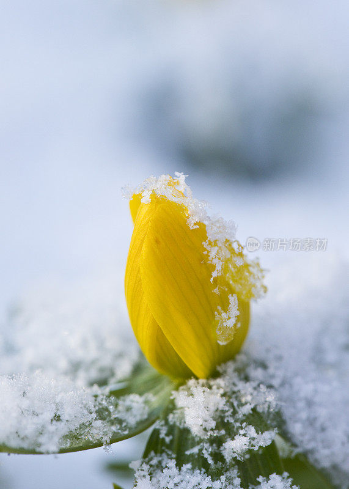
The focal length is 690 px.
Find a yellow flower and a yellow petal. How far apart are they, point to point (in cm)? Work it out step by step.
Yellow flower: pixel (185, 282), depth ≈ 7.0 cm
Yellow petal: pixel (186, 290), depth ≈ 7.0 cm
Difference in the image plane ≈ 0.1 cm
Depth difference = 7.0 − 7.0 = 0.0 cm
Distance = √(difference in the image plane² + depth difference²) = √(0.1² + 0.0²) = 0.1 cm
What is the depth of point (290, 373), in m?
0.080
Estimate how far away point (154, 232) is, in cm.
6.8
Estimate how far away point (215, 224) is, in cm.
7.2
